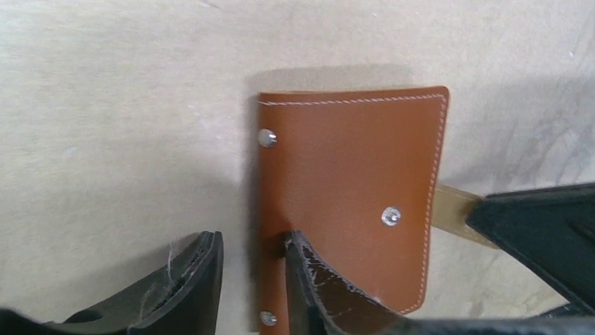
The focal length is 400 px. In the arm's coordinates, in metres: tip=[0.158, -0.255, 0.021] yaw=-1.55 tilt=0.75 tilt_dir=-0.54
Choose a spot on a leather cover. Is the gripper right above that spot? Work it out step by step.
Leather cover: at (348, 166)
Spot straight below the gripper: (241, 230)
Error right in the picture ≈ 0.038 m
Error up in the picture ≈ 0.026 m
Picture right, in the arm's axes = (cos(yaw), sin(yaw)) = (cos(-1.55), sin(-1.55)) = (0.021, -1.000)
Picture up, in the arm's axes = (-sin(yaw), cos(yaw)) = (1.000, 0.021)
Move = error right * picture right + error up * picture up = 0.038 * (0.021, -1.000) + 0.026 * (1.000, 0.021) = (0.027, -0.037) m
Target = tip + move = (0.158, -0.255) + (0.027, -0.037) = (0.185, -0.292) m
Distance to move = sqrt(0.027^2 + (-0.037)^2) = 0.046 m
Lined up (within 0.02 m)? 0.046 >= 0.02, so no
